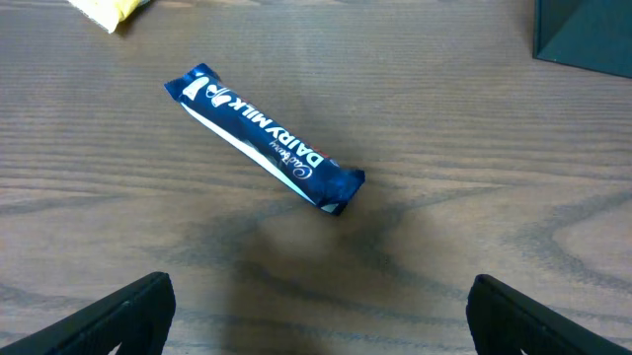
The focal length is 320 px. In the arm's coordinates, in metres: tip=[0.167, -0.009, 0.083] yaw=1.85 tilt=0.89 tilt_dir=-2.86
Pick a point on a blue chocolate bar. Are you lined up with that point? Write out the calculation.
Blue chocolate bar: pixel (328, 183)
Going straight down, the gripper lands at: (315, 308)
Error right in the picture ≈ 0.007 m
Error up in the picture ≈ 0.068 m
Picture right, in the arm's axes = (cos(yaw), sin(yaw)) = (cos(1.85), sin(1.85)) = (-0.276, 0.961)
Picture up, in the arm's axes = (-sin(yaw), cos(yaw)) = (-0.961, -0.276)
Move = error right × picture right + error up × picture up = 0.007 × (-0.276, 0.961) + 0.068 × (-0.961, -0.276) = (-0.067, -0.012) m
Goal = tip + move = (0.167, -0.009) + (-0.067, -0.012) = (0.100, -0.021) m
Distance to move = √((-0.067)² + (-0.012)²) = 0.068 m
Lined up (within 0.02 m)? 0.068 ≥ 0.02, so no
